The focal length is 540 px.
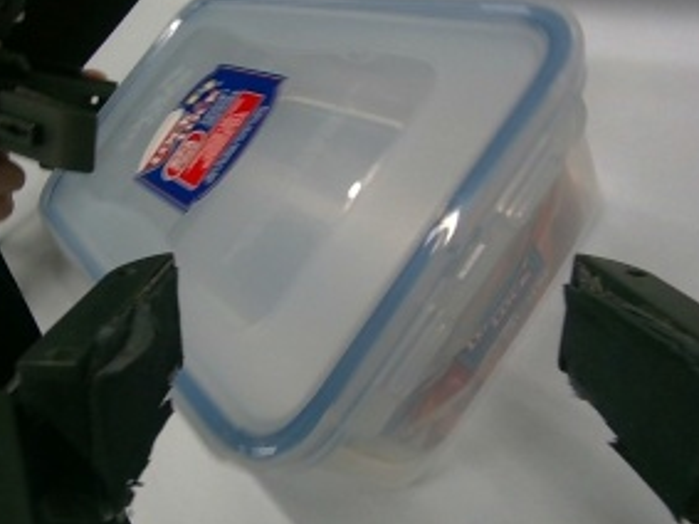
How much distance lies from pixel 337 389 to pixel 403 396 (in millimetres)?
17

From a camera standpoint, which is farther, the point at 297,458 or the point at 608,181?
the point at 608,181

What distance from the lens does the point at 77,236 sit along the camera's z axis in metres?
0.186

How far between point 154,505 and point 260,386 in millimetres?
130

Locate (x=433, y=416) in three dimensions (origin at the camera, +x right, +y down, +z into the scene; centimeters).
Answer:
(2.6, 4.8, 17.0)

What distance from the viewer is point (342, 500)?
172 mm

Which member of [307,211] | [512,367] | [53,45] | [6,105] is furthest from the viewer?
[53,45]

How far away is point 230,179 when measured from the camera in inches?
5.86

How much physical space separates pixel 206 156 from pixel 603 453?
0.452 ft

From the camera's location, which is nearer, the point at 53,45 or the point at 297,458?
the point at 297,458

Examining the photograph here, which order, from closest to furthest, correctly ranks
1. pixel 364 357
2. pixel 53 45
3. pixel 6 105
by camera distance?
1. pixel 364 357
2. pixel 6 105
3. pixel 53 45

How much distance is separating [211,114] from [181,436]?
0.424 ft

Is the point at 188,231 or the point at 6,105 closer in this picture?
the point at 188,231

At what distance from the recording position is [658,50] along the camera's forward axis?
0.188 metres

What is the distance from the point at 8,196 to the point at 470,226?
0.253 m

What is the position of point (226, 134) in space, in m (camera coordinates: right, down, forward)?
(-0.037, -0.038, 0.159)

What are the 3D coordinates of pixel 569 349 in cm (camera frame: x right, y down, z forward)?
(3.8, 1.5, 9.5)

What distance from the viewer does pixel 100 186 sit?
19.2cm

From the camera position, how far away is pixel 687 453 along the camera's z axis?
70mm

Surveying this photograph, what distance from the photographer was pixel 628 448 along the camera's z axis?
0.268 ft

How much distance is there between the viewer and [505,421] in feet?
0.521

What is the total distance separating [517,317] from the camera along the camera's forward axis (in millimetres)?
164

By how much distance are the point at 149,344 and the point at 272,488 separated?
12.9 centimetres
